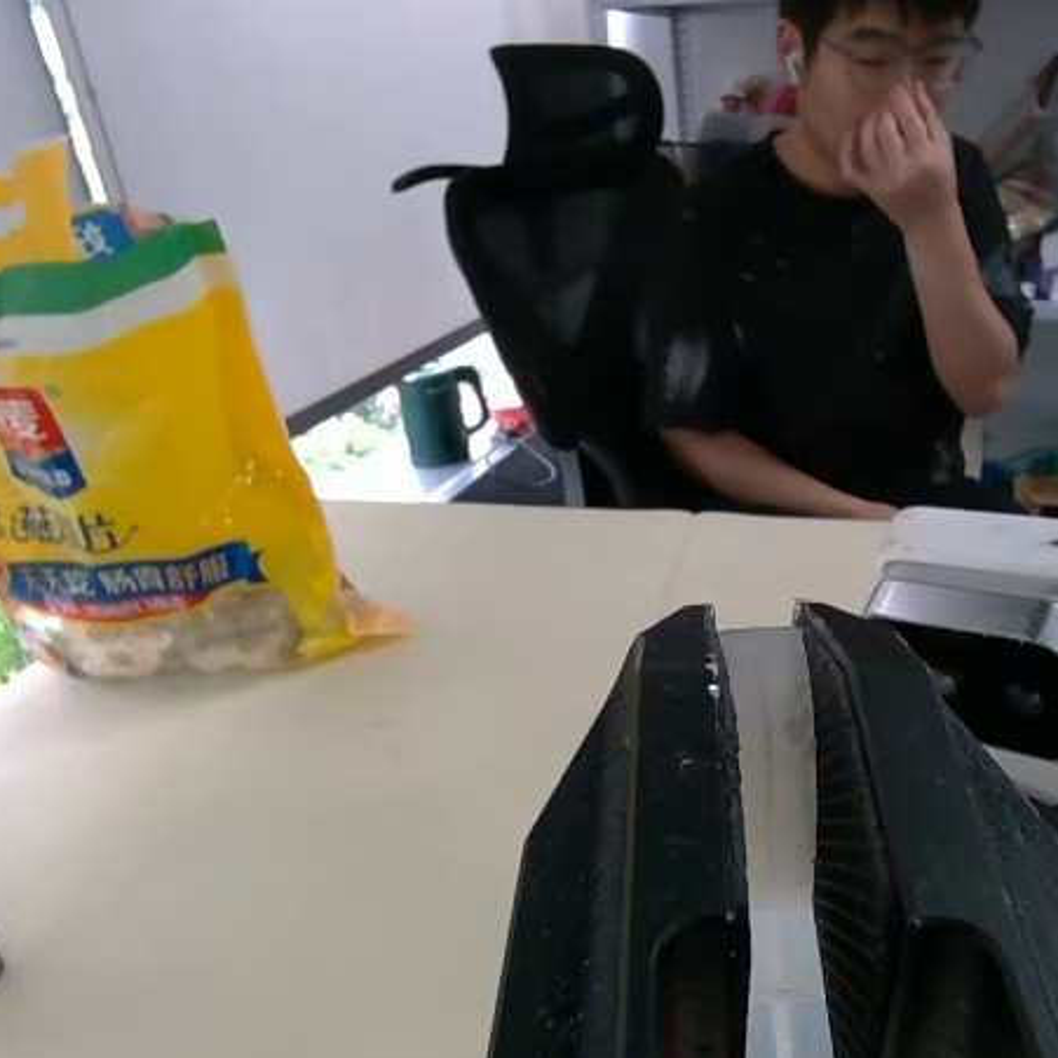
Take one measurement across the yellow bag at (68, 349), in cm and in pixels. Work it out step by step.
True size ≈ 26.3 cm
Opposite edges: (1, 176), (194, 670)
Size in pixels = sqrt((194 - 1)^2 + (670 - 176)^2) = 530 px
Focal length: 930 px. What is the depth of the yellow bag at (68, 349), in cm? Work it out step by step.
Distance = focal length * true size / size in pixels = 930 * 26.3 / 530 = 46.1 cm
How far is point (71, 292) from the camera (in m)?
0.422
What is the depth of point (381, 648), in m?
0.569
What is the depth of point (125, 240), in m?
0.437
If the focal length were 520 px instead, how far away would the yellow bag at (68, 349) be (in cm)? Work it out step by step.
Distance = focal length * true size / size in pixels = 520 * 26.3 / 530 = 25.8 cm
